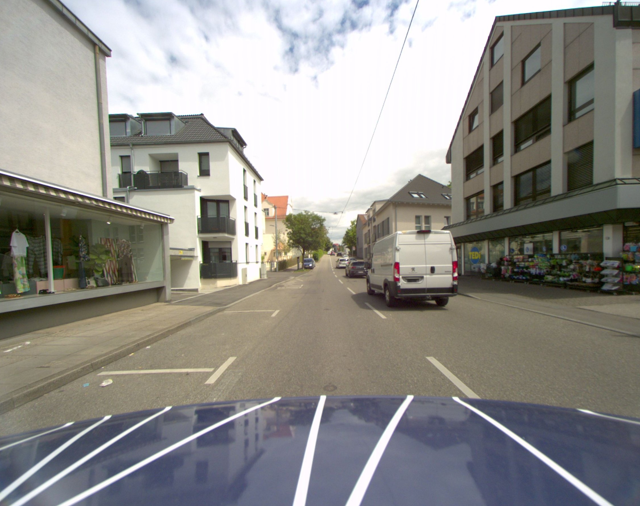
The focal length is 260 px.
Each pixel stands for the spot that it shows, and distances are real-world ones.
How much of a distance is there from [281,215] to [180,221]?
53.5 meters

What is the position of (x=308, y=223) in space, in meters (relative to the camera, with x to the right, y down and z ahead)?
(-1.56, -3.80, 34.41)

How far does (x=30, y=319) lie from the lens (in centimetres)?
569

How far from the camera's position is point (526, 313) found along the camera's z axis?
7762 mm

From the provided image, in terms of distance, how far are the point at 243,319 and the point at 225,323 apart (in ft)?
2.15

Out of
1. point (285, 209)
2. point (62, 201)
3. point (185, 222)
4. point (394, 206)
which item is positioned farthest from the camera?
point (285, 209)

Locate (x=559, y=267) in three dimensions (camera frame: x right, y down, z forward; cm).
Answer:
(1048, 64, 1107)

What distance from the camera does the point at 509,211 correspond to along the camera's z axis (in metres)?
13.9

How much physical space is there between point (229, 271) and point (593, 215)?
17972 mm

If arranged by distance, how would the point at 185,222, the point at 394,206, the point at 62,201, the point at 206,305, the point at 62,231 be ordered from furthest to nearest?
the point at 394,206 → the point at 185,222 → the point at 206,305 → the point at 62,231 → the point at 62,201

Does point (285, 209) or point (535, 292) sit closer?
point (535, 292)

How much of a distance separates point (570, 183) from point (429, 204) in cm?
2055

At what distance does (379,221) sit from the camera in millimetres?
38126

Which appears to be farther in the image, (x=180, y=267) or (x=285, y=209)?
(x=285, y=209)

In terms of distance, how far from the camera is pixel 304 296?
1349 centimetres

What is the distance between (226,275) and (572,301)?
1735 cm

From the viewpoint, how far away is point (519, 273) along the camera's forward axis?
43.9 feet

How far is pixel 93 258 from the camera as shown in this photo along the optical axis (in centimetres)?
777

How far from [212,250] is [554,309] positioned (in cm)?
1850

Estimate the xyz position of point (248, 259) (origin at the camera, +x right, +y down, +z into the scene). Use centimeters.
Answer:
(-587, 58, 2121)

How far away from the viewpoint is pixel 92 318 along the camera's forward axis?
713 centimetres

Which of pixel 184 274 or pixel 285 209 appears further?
pixel 285 209

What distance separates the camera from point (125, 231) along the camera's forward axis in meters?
9.77
